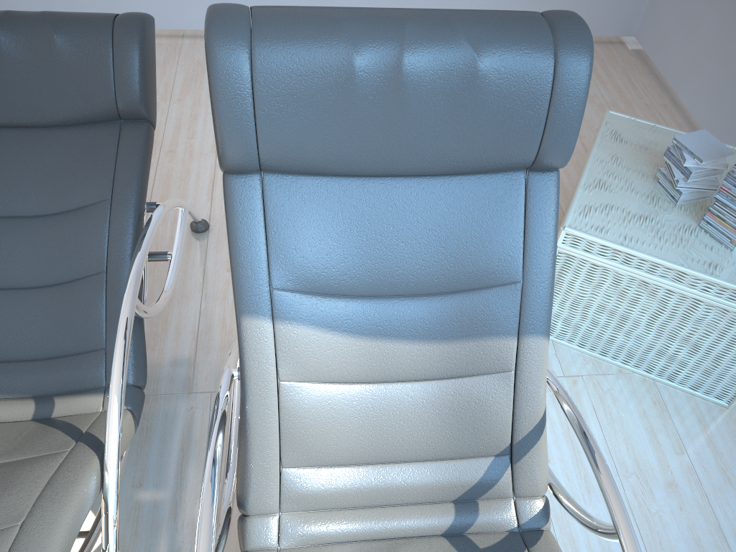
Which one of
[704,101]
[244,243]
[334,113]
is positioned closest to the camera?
[334,113]

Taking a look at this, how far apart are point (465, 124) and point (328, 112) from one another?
0.89 feet

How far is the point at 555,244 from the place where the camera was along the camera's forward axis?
4.48ft

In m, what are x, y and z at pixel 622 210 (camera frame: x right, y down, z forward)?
(0.80, -0.21, 2.02)

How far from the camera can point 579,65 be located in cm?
121

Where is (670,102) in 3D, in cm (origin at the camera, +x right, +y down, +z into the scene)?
(162, -93, 342)

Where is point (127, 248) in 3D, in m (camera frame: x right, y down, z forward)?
(-0.64, -0.07, 1.69)

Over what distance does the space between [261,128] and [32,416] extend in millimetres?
987

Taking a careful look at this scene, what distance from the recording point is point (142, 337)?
5.56 feet

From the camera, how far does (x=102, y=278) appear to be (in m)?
1.69

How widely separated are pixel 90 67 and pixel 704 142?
182 centimetres

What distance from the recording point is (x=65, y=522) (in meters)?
1.11

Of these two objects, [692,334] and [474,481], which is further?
[692,334]

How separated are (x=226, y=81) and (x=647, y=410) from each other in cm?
173

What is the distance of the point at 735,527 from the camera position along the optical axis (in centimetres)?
187

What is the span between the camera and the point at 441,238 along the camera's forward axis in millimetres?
1365

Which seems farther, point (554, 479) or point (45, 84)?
point (45, 84)

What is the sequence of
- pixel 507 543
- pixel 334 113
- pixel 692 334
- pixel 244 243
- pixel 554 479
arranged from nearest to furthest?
pixel 334 113
pixel 244 243
pixel 507 543
pixel 554 479
pixel 692 334

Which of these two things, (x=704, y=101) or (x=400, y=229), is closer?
(x=400, y=229)

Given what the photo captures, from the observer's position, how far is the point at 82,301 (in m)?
1.68

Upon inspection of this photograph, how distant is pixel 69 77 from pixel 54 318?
0.65 metres

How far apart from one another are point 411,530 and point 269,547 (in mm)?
317

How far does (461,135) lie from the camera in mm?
1270
